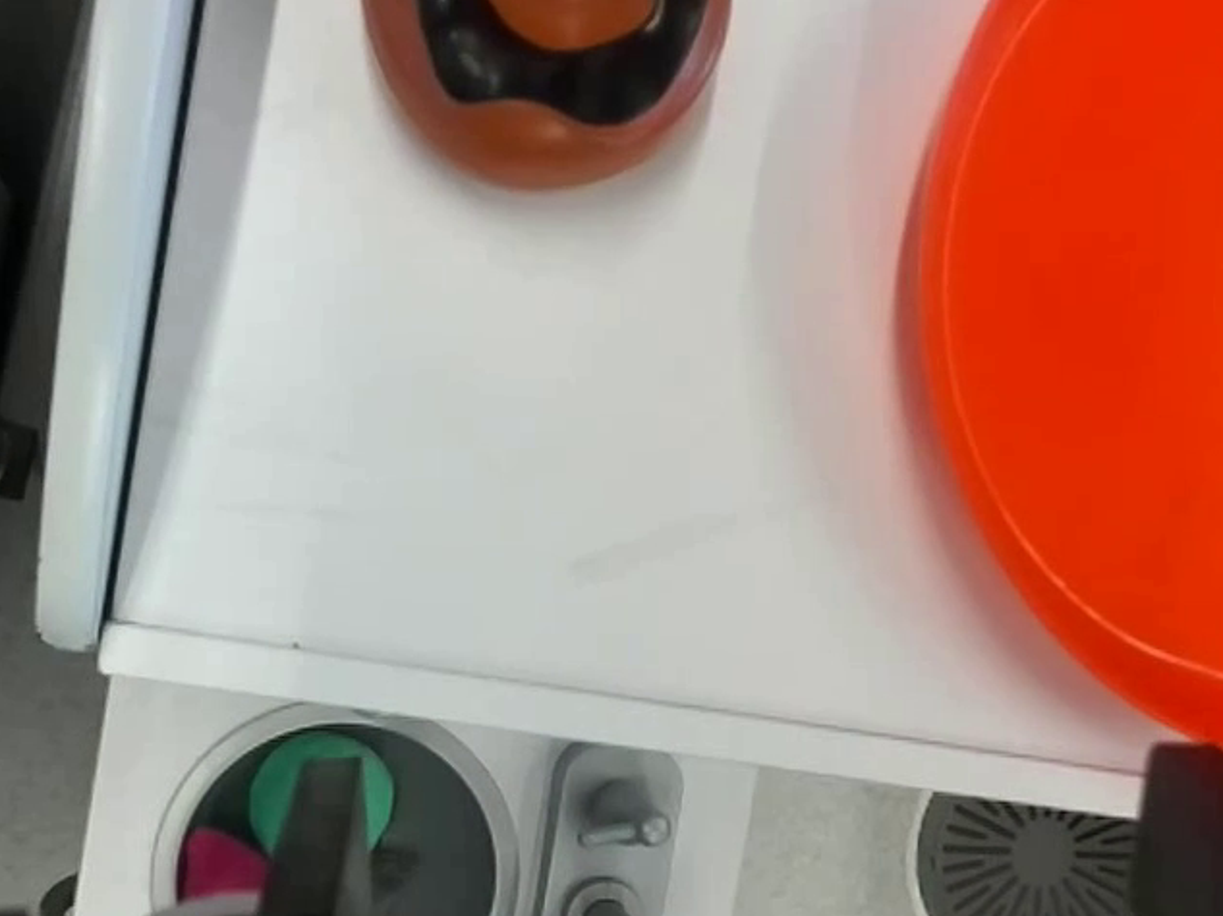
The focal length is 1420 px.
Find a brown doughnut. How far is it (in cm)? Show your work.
Location: (543, 47)
Endpoints: (381, 71), (711, 71)
Apparent span = 711 - 381 = 330 px
Actual span: about 5.4 cm
Distance = focal length * actual span / apparent span = 1420 * 5.4 / 330 = 23.2 cm
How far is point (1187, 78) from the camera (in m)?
0.265
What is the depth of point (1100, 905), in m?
1.194
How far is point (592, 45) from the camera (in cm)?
22.1
